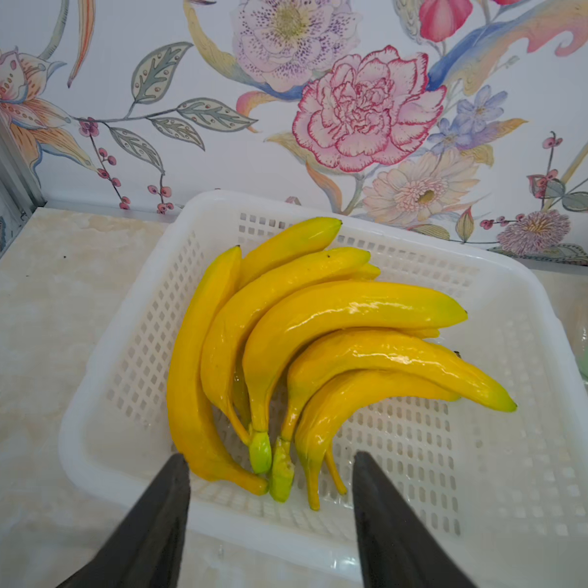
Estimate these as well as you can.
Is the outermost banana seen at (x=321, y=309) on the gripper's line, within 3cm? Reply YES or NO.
NO
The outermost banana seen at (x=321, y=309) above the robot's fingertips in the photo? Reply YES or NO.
YES
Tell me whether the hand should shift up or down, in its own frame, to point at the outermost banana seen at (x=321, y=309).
down
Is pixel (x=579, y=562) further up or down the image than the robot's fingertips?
down
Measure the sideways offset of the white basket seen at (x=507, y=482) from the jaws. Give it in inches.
7.4 to the right
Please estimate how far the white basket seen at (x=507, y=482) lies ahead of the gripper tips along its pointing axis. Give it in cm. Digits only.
10.7
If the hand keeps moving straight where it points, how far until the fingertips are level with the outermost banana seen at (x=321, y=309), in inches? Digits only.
6.0
